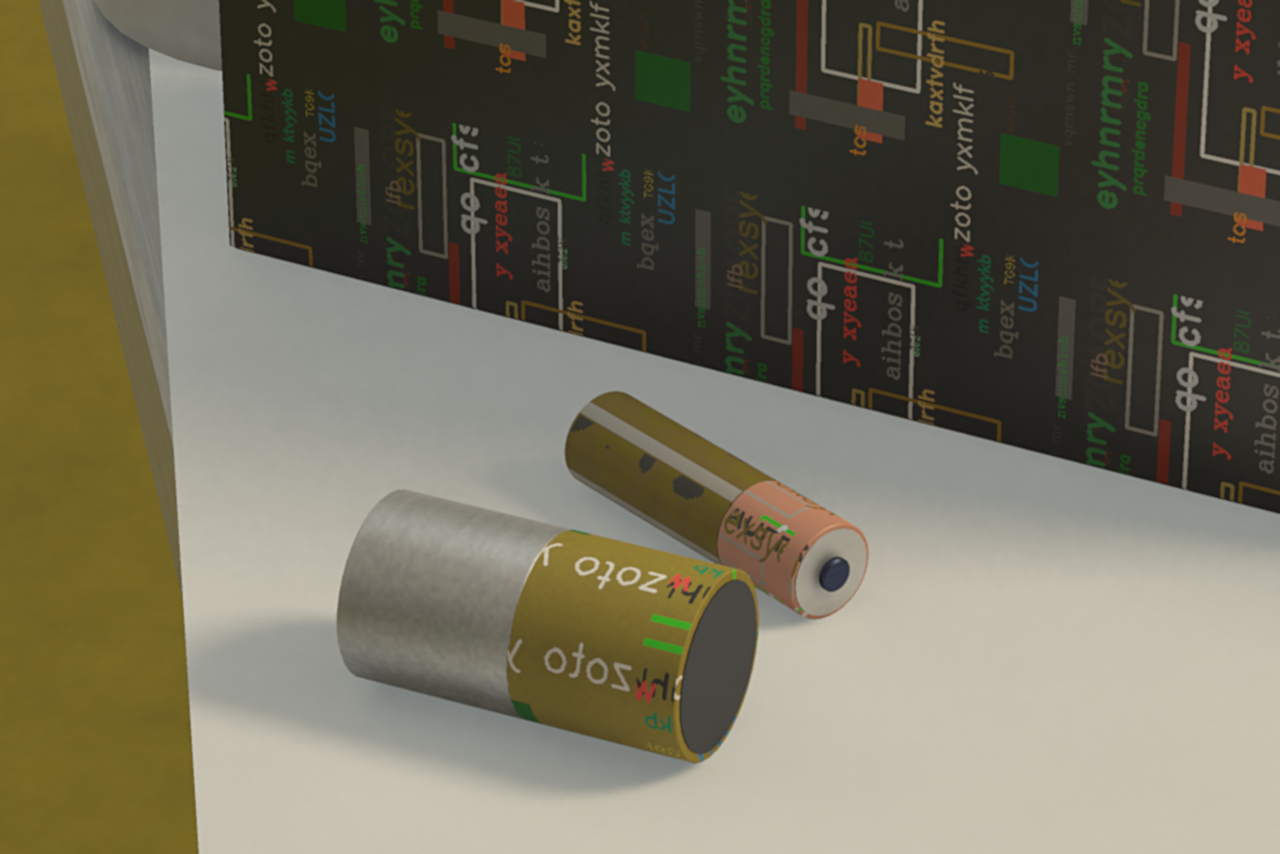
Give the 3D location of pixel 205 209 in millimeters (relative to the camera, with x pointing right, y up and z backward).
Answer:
(-69, 34, -837)

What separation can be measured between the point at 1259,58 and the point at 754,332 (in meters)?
0.098

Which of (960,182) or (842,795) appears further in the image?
(960,182)

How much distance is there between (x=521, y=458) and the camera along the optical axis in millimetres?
765

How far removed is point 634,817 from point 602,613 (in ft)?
0.087

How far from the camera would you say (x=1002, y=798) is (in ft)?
2.247

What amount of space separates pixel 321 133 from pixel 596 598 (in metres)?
0.145

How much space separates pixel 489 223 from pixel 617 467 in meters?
0.068

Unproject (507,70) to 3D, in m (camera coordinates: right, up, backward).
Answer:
(-0.020, 0.053, -0.782)

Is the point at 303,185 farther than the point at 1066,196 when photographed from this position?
Yes

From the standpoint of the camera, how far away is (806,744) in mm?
697

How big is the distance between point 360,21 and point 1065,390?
122 mm

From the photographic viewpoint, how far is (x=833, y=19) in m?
0.750

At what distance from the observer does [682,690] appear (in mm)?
679

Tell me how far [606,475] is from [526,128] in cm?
6.6

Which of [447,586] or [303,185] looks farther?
[303,185]

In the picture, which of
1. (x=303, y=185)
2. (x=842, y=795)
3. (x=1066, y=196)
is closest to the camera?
(x=842, y=795)

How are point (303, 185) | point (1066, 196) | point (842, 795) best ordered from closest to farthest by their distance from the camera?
point (842, 795), point (1066, 196), point (303, 185)

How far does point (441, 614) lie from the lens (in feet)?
2.264

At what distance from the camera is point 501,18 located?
779 millimetres

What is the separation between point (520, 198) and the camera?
792mm

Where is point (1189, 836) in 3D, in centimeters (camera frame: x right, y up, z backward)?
(7.0, -5.2, -67.7)

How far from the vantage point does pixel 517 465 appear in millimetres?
763
